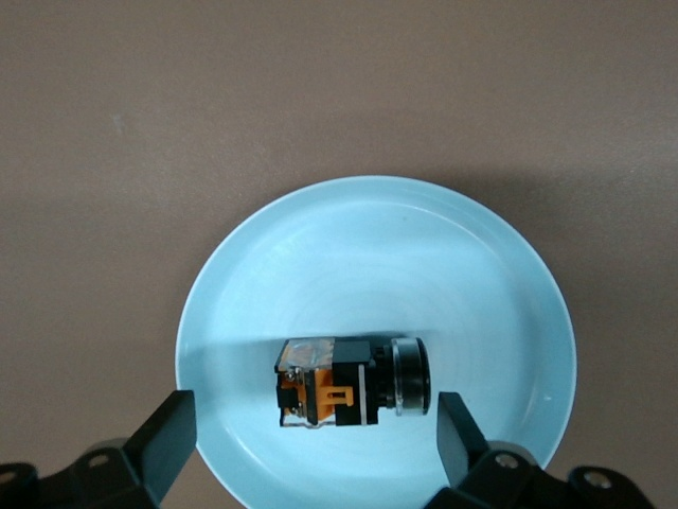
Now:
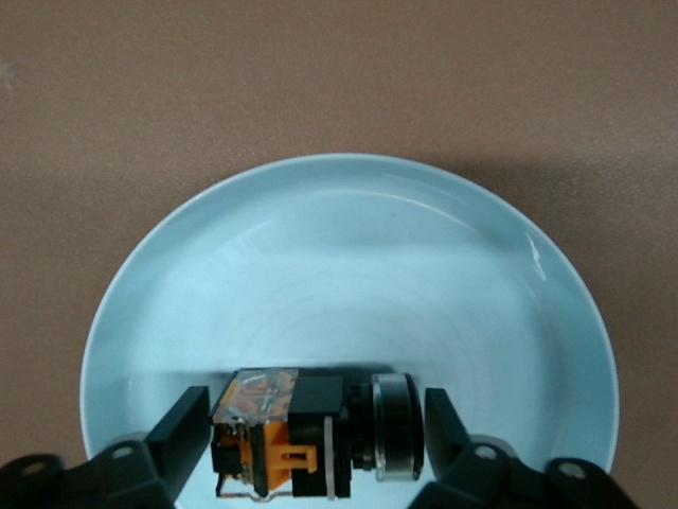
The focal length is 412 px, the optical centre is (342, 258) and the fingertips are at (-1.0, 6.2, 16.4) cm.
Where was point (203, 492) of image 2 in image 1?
[271, 423]
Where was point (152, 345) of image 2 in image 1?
[224, 321]
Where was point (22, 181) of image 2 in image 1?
[127, 200]
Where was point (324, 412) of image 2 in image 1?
[358, 362]
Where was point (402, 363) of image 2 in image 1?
[413, 331]
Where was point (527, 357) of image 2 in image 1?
[509, 326]
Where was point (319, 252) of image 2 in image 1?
[349, 248]
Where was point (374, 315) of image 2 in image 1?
[391, 295]
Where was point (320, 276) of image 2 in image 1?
[350, 266]
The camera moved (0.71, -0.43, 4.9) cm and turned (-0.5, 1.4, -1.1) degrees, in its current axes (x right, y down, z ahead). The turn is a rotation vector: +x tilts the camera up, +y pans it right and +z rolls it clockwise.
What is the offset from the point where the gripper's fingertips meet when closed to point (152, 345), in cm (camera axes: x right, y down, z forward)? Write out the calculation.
Match in image 1: (224, 321)
Lens distortion: small
With the camera's turn undone = (224, 321) rotated by (0.5, -1.4, 1.1) degrees = (212, 315)
Disparity in x = 212 − 152 = 60 px
Pixels from centre = 212 − 342 = -130 px
Depth = (focal length × move right − pixels from centre × move ahead) ÷ disparity = (412 × 0.71 − (-130) × 4.9) ÷ 60 = (292.52 − (-637)) ÷ 60 = 929.52 ÷ 60 = 15.5 cm
Right of the camera = (x − centre x) × depth ÷ focal length = (152 − 342) × 15.5 ÷ 412 = -7.1 cm
Down from the camera = (y − centre y) × depth ÷ focal length = (345 − 258) × 15.5 ÷ 412 = 3.3 cm
Offset = (right, down, depth) − fingertips = (-7.1, 3.3, 15.5) − (-1.0, 6.2, 16.4) = (-6.1, -2.9, -0.9) cm
Is that point where the fingertips would close? no
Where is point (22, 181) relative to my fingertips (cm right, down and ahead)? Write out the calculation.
Match in image 1: (127, 200)
Lens distortion: small
With the camera's turn undone = (127, 200) rotated by (0.5, -1.4, 1.1) degrees = (115, 191)
Disparity in x = 115 − 22 = 93 px
Pixels from centre = 115 − 342 = -227 px
Depth = (focal length × move right − pixels from centre × move ahead) ÷ disparity = (412 × 0.71 − (-227) × 4.9) ÷ 93 = (292.52 − (-1112.3)) ÷ 93 = 1404.82 ÷ 93 = 15.1 cm
Right of the camera ≈ -11.9 cm
Down from the camera ≈ -2.9 cm
Offset = (right, down, depth) − fingertips = (-11.9, -2.9, 15.1) − (-1.0, 6.2, 16.4) = (-10.9, -9.1, -1.3) cm
Is that point where the fingertips would close? no
